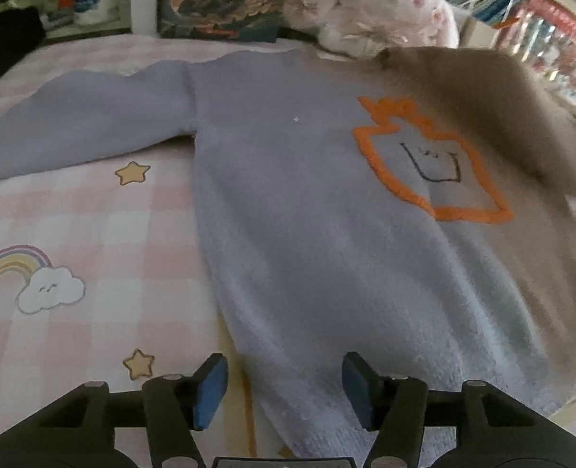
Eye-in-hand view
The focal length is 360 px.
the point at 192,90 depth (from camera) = 30 centimetres
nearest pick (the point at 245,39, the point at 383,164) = The point at 383,164
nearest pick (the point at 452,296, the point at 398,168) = The point at 452,296
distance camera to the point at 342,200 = 23 centimetres
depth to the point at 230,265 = 19 centimetres
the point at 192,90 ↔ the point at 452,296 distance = 27 centimetres
